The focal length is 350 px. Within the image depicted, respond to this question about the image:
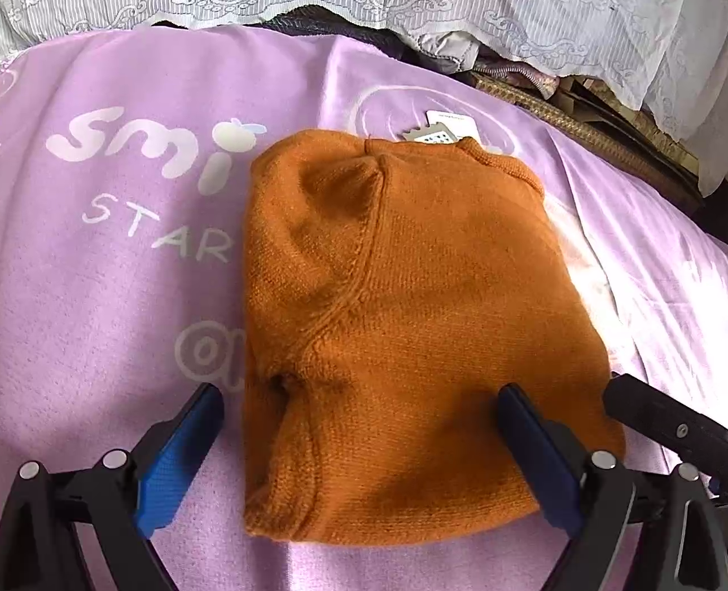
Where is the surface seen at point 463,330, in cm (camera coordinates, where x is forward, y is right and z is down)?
(11.4, 3.4, 1.2)

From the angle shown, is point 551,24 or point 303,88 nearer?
point 303,88

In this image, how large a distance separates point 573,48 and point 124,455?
0.634m

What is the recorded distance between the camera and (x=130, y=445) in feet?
0.301

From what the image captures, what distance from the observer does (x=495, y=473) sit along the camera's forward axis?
91mm

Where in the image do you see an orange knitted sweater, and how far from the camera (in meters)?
[396, 329], 0.106 meters

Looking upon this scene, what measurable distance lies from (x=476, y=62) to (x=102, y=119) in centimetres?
51.7

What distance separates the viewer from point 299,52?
298 mm

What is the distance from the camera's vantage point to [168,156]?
173 mm

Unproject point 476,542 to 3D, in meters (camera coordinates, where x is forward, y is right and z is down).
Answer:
(0.101, 0.042, 0.093)

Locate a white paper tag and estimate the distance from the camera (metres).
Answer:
(442, 128), 0.273 metres

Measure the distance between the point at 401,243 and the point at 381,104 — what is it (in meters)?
0.210

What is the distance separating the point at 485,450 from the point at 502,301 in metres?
0.057

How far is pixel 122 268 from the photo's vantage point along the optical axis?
125 millimetres

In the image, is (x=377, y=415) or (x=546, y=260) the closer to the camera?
(x=377, y=415)

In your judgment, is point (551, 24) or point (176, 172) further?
point (551, 24)

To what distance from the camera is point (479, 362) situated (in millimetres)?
112

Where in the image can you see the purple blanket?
(52, 317)

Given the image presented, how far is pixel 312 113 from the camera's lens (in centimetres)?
23.9

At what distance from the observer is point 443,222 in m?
0.139
